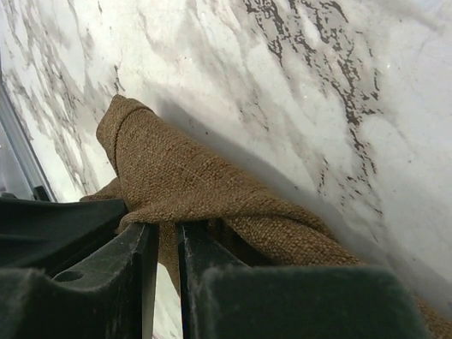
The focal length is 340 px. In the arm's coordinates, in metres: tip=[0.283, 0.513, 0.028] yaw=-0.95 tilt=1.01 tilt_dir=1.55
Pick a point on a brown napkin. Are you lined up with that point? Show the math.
Brown napkin: at (171, 180)
Where the gripper would land if it went straight down: (167, 209)
Offset right in the picture: about 0.015 m
Offset up in the picture: about 0.021 m
Picture right, in the arm's axes = (cos(yaw), sin(yaw)) = (cos(-0.95), sin(-0.95)) = (0.582, -0.813)
Picture up, in the arm's axes = (-sin(yaw), cos(yaw)) = (0.813, 0.582)
Move = offset right * picture right + offset up * picture up = 0.015 * (0.582, -0.813) + 0.021 * (0.813, 0.582) = (0.026, 0.000) m
New position = tip + move = (0.283, 0.513) + (0.026, 0.000) = (0.309, 0.513) m
Distance to move = sqrt(0.026^2 + 0.000^2) = 0.026 m
Lined up (within 0.02 m)? 0.026 >= 0.02, so no
